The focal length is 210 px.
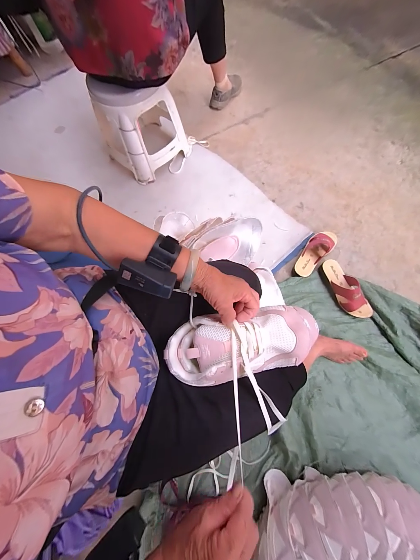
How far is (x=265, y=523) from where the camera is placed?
51.9 centimetres

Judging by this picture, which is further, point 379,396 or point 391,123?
point 391,123

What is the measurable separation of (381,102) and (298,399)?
4.675 ft

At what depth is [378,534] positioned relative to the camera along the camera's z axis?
1.466 ft

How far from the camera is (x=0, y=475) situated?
144 mm

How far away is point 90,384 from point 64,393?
42mm

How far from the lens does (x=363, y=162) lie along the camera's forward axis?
95.1 centimetres

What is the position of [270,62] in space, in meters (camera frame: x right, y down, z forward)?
(0.326, -1.170, 1.133)

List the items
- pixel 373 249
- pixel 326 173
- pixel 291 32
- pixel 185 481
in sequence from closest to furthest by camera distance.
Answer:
1. pixel 185 481
2. pixel 373 249
3. pixel 326 173
4. pixel 291 32

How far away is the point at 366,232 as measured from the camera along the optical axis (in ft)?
2.737

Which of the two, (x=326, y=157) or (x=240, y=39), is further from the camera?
(x=240, y=39)

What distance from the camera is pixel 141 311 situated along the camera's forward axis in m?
0.369

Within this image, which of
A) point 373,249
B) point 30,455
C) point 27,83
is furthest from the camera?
point 27,83

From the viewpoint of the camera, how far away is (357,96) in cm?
106.5

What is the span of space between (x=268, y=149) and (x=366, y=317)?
81.1cm

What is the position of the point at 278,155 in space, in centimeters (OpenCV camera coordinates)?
(30.9, -56.4, 95.3)

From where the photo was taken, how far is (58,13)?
50.8 centimetres

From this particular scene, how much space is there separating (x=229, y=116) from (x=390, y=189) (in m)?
0.792

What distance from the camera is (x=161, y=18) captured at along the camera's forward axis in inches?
20.56

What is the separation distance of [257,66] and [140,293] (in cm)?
142.0

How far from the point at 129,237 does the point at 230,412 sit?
0.305 metres

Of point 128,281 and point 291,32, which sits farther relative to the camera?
point 291,32

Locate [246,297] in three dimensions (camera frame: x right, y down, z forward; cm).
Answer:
(5.6, 2.6, 32.2)
